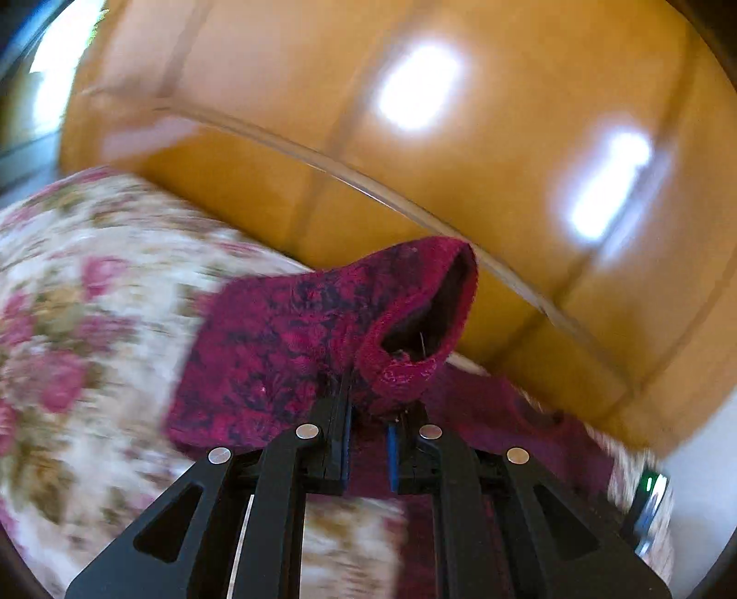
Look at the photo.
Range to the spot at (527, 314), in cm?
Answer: 38.7
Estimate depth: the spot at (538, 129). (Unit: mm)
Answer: 249
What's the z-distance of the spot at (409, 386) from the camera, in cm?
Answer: 8.5
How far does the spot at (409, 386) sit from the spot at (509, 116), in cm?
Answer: 34.2
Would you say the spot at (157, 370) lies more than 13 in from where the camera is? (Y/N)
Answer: N.
